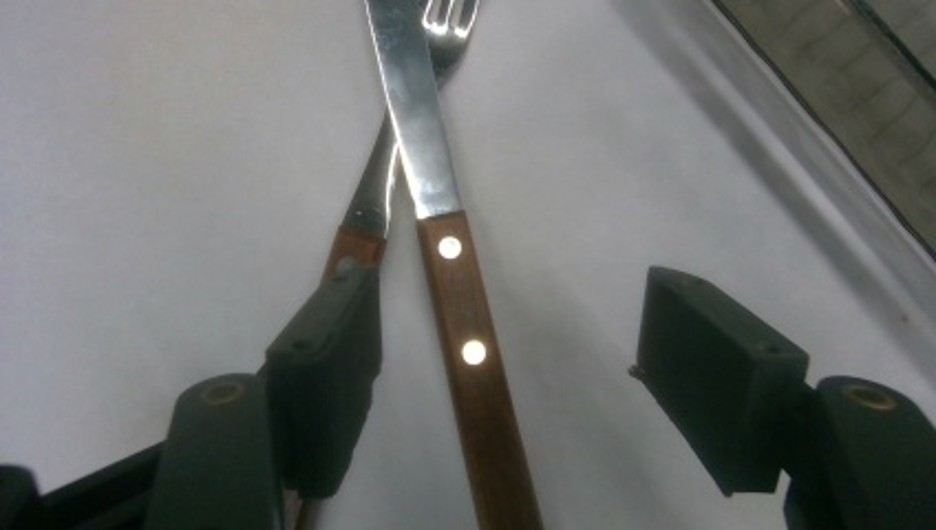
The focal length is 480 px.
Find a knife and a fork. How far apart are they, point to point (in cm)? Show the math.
Knife: pixel (493, 444), depth ≈ 12.1 cm
Fork: pixel (358, 244), depth ≈ 12.7 cm
Difference across the image ≈ 6.2 cm
Depth difference = 12.7 − 12.1 = 0.6 cm
Straight-line distance = √(difference across the image² + depth difference²) = √(6.2² + 0.6²) = 6.2 cm
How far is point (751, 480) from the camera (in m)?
0.070
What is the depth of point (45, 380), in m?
0.133
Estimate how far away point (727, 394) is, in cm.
7.1
